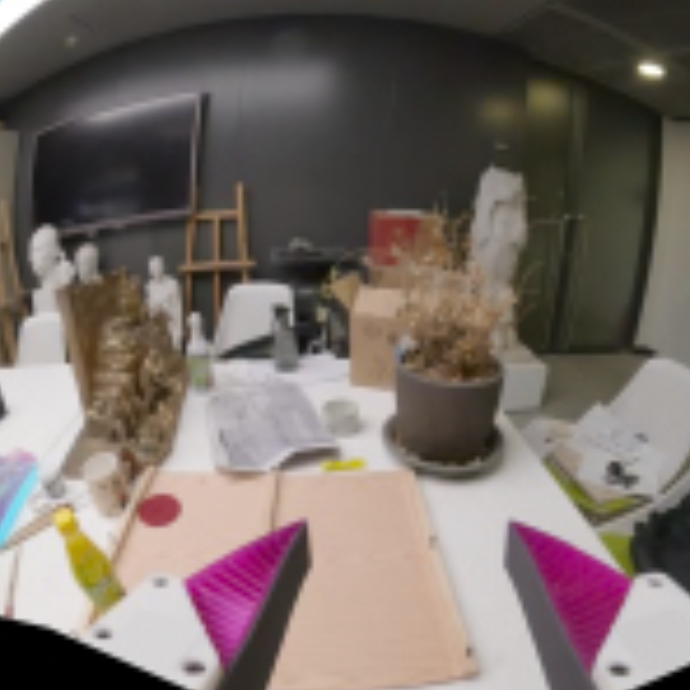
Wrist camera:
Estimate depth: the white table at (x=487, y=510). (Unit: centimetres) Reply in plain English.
From the viewpoint of this photo, the white table at (x=487, y=510) is 67.9 cm away.

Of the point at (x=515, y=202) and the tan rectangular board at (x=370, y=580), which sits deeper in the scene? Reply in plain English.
Between the point at (x=515, y=202) and the tan rectangular board at (x=370, y=580), the one lying at greater depth is the point at (x=515, y=202).

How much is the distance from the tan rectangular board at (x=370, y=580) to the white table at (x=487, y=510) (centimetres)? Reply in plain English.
Measured in 3D, the distance from the tan rectangular board at (x=370, y=580) to the white table at (x=487, y=510) is 27.1 cm.

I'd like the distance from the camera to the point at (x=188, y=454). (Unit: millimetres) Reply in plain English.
The camera is separated from the point at (x=188, y=454) by 857 mm.

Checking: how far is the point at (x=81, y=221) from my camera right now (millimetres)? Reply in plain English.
Measured from the camera, the point at (x=81, y=221) is 2363 mm away.

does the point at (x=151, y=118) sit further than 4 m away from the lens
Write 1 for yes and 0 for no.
0

